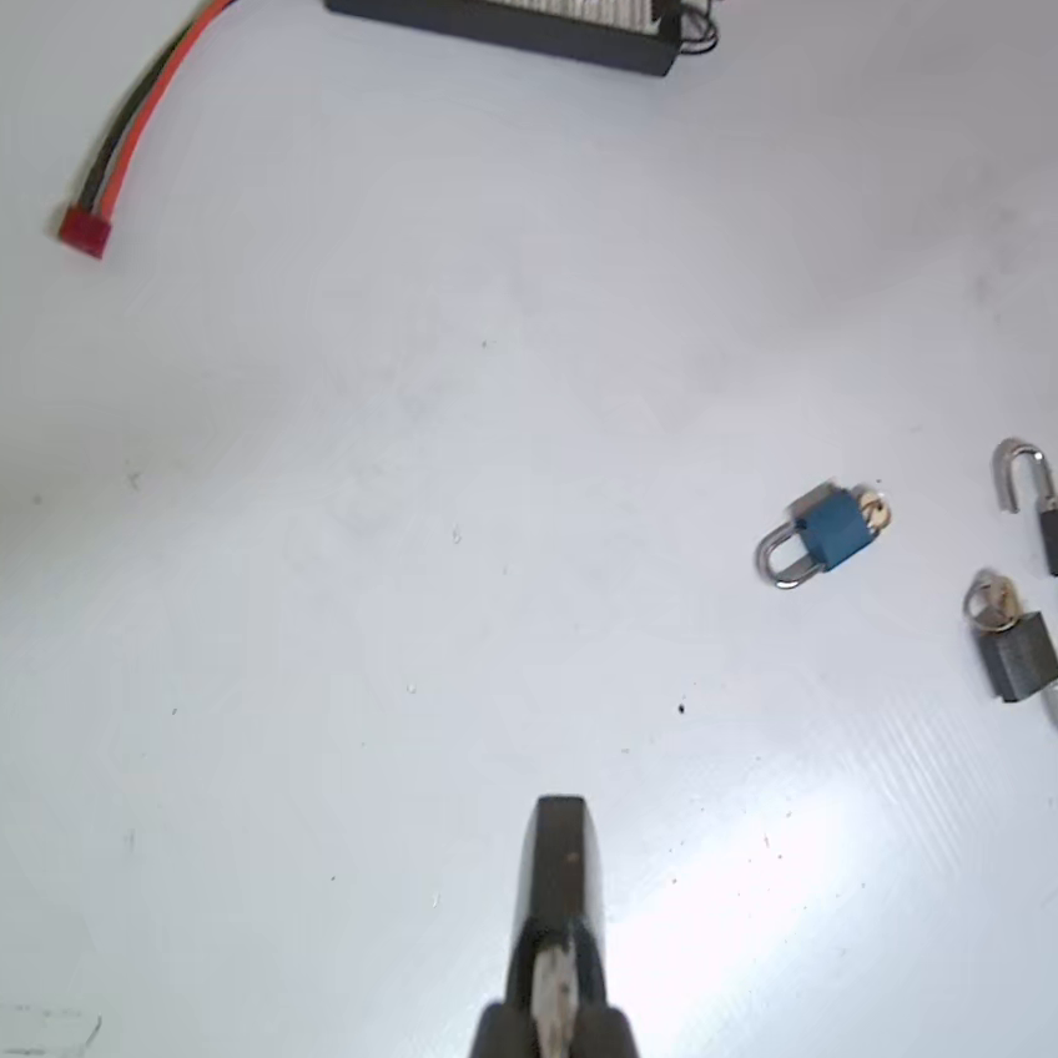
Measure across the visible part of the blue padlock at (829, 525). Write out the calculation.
Physical size: about 5.9 cm
Edge pixels: (761, 574), (874, 493)
Apparent size = sqrt((874 - 761)^2 + (574 - 493)^2) = 139 px
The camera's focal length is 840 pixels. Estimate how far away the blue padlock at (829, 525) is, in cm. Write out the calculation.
Distance from the camera = focal length * physical size / apparent size = 840 * 5.9 / 139 = 35.7 cm
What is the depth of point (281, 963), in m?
0.271
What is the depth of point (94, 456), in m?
0.273
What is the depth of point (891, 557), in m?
0.356
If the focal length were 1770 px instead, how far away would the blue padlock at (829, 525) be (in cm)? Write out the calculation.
Distance from the camera = focal length * physical size / apparent size = 1770 * 5.9 / 139 = 75.1 cm
